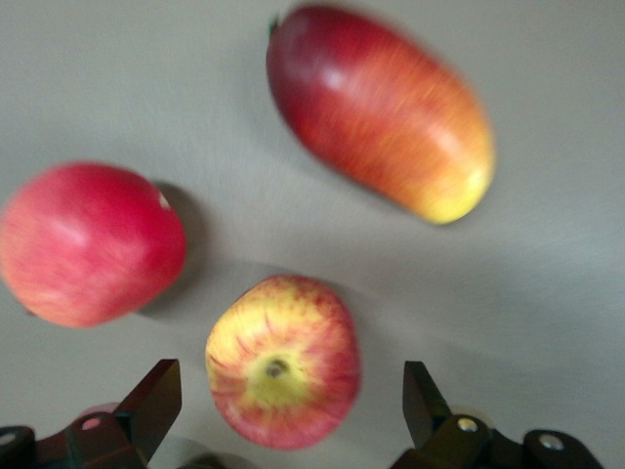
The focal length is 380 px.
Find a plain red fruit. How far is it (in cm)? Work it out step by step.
Position in the image: (91, 243)
Edge pixels: (38, 177), (137, 309)
Size in pixels = √((137 - 38)² + (309 - 177)²) = 165 px
Actual size ≈ 7.1 cm
Distance from the camera = focal length × actual size / size in pixels = 380 × 7.1 / 165 = 16.4 cm
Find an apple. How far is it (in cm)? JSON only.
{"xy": [282, 377], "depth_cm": 15.5}
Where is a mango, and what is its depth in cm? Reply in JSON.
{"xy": [379, 106], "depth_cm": 15.2}
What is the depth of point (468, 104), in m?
0.159
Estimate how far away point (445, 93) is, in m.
0.154
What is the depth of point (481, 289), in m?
0.204
